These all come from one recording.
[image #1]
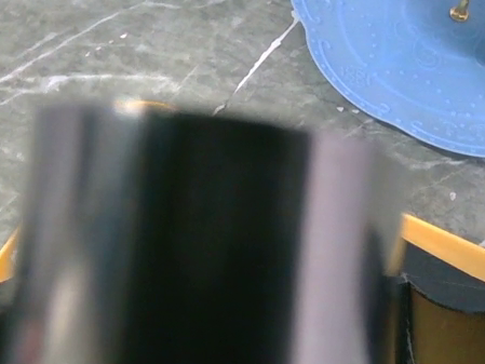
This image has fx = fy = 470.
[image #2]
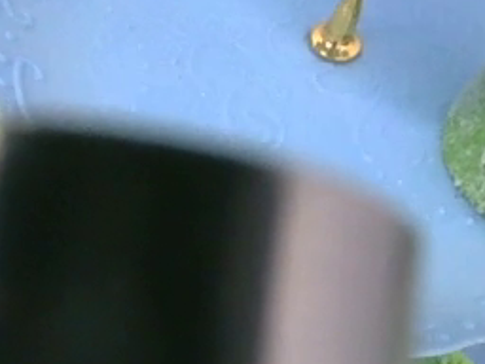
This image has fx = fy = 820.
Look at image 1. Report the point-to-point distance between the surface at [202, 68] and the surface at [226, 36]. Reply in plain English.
The real-world distance between the surface at [202, 68] and the surface at [226, 36] is approximately 34 mm.
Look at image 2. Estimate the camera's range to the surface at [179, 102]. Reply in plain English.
Looking through the camera, the surface at [179, 102] is about 215 mm away.
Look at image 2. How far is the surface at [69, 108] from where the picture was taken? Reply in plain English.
Looking through the camera, the surface at [69, 108] is about 196 mm away.
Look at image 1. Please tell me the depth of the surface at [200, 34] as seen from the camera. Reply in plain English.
Measured from the camera, the surface at [200, 34] is 354 mm away.
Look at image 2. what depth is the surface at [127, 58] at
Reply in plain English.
The surface at [127, 58] appears at a camera distance of 217 mm.
